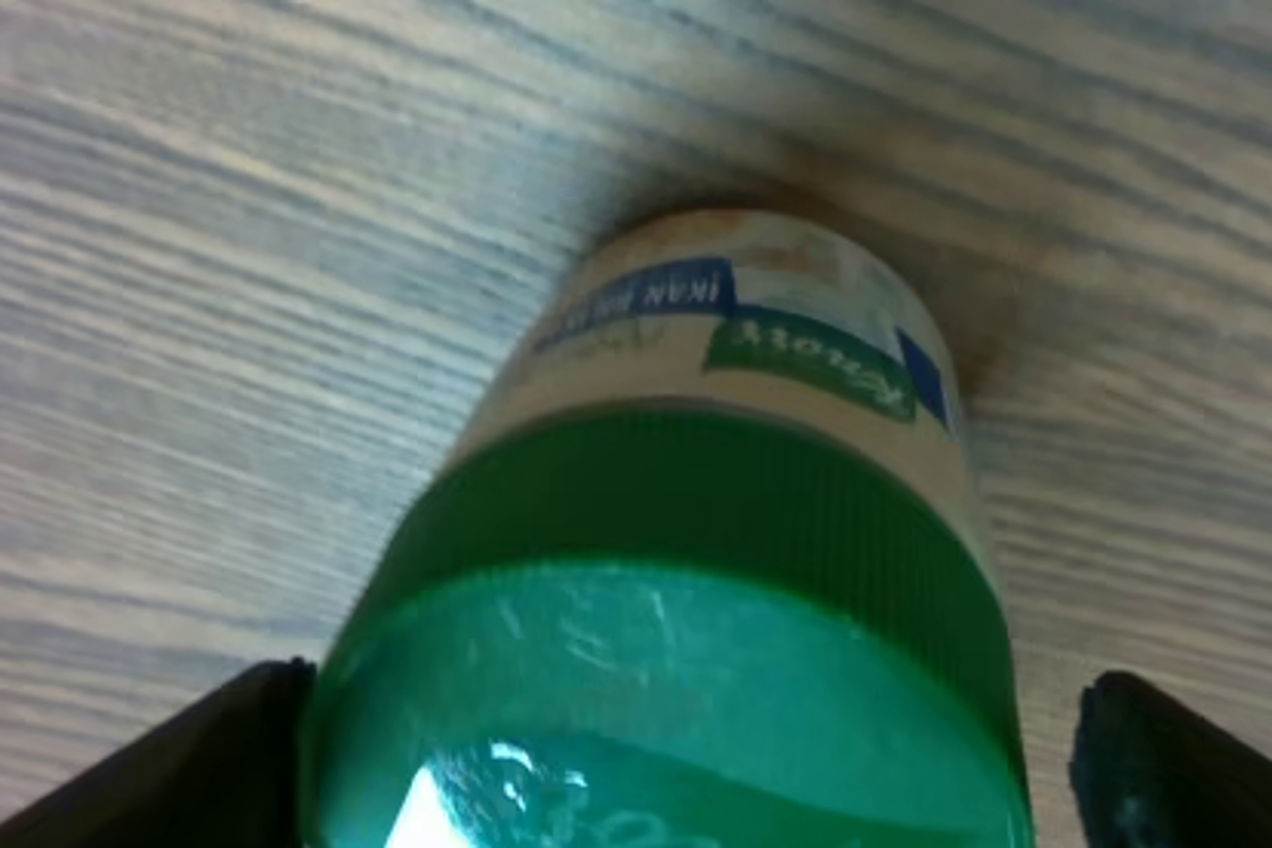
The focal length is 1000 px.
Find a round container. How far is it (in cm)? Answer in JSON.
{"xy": [662, 708], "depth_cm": 7.9}
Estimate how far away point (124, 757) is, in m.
0.07
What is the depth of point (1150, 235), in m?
0.14
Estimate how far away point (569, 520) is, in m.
0.08
